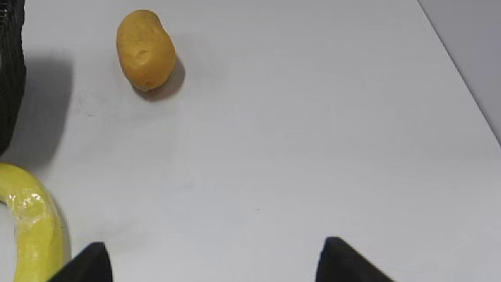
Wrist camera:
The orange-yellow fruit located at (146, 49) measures 59 mm across.
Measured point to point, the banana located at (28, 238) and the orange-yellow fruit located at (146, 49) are 218 mm apart.
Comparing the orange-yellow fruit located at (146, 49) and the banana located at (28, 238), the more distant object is the orange-yellow fruit.
